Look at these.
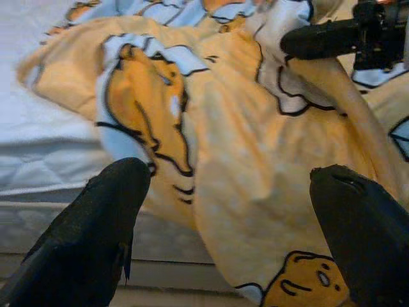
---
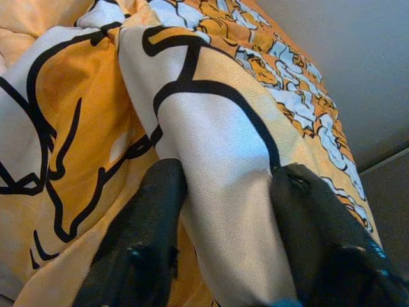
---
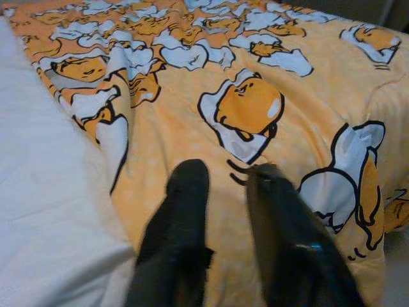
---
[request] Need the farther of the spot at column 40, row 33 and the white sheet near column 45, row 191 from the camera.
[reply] the spot at column 40, row 33
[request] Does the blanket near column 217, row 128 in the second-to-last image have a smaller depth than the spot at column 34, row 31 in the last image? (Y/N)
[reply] Y
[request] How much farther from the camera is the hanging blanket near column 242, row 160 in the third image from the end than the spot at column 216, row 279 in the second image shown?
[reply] 19.7 cm
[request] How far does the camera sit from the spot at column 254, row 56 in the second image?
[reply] 71.0 cm
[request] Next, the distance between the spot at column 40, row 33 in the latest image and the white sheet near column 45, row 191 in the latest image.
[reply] 65.0 cm
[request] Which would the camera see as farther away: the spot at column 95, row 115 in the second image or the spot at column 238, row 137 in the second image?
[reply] the spot at column 95, row 115 in the second image
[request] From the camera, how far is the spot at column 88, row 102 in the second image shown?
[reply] 18.8 cm
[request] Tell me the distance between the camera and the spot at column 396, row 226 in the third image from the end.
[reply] 6.1 cm
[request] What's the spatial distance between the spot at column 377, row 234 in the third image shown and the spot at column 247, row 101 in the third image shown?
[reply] 27.8 cm
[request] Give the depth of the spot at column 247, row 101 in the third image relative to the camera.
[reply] 41.5 cm
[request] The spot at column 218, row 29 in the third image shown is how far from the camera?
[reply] 74.0 cm
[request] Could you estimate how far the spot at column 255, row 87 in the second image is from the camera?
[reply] 11.5 cm
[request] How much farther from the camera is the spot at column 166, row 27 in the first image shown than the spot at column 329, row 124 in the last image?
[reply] 10.7 cm
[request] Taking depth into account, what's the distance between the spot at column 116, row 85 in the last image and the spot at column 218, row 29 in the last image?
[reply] 45.4 cm
